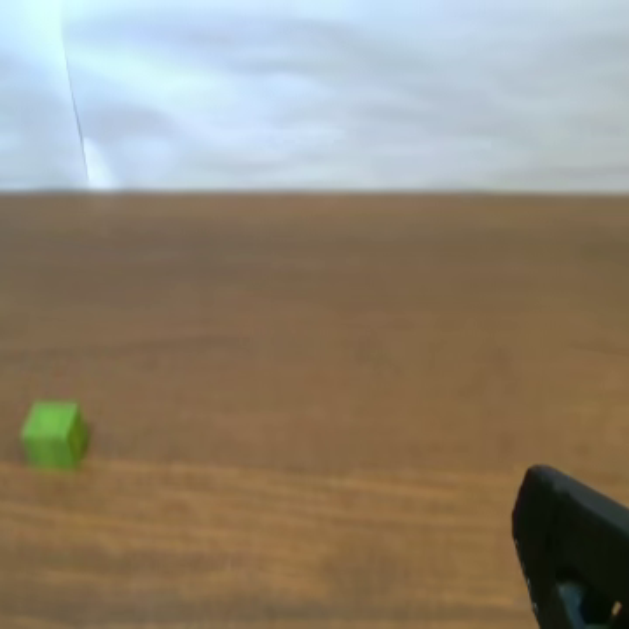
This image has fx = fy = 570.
**Question:** Please work out how wide the green cube is. In cm, please.
**Answer:** ~3.8 centimeters

**Question:** How far does the green cube lie from the point of view of this shot? In cm, please.
**Answer:** ~32.3 centimeters

